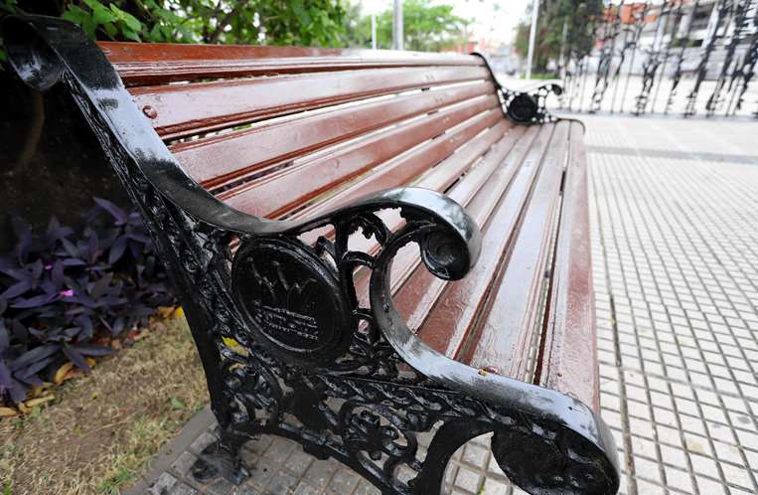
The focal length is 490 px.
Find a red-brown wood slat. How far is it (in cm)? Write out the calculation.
Pixel: (253, 60)
Edge pixels: (110, 60), (480, 60)
Span in pixels = 480 − 110 = 370 px
Physical span ≈ 79.7 cm
Distance from the camera = focal length × physical span / span in pixels = 490 × 79.7 / 370 = 105.5 cm
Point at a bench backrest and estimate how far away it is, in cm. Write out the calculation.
Pixel: (309, 117)
Edge pixels: (142, 111), (509, 123)
Span in pixels = √((509 − 142)² + (123 − 111)²) = 367 px
Physical span ≈ 90.6 cm
Distance from the camera = focal length × physical span / span in pixels = 490 × 90.6 / 367 = 121.0 cm
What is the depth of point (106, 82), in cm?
84.8
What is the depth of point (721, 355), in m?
1.628
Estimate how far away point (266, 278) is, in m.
0.868
